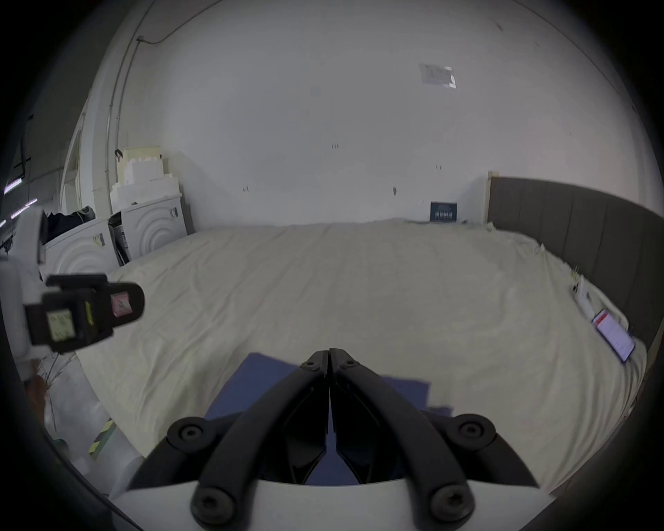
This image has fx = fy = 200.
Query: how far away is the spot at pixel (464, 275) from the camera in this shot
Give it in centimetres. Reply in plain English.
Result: In camera coordinates, the spot at pixel (464, 275) has a depth of 41.9 centimetres.
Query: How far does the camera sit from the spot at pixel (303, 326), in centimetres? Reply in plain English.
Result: The range from the camera to the spot at pixel (303, 326) is 32.7 centimetres.
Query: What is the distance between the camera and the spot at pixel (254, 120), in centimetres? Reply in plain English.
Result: Along the camera's viewing axis, the spot at pixel (254, 120) is 101.6 centimetres out.
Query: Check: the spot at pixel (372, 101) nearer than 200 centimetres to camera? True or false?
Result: True.
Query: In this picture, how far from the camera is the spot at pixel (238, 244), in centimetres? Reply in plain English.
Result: The spot at pixel (238, 244) is at a depth of 80.8 centimetres.
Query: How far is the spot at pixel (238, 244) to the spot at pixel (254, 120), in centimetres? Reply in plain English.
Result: The spot at pixel (254, 120) lies at a distance from the spot at pixel (238, 244) of about 90.8 centimetres.
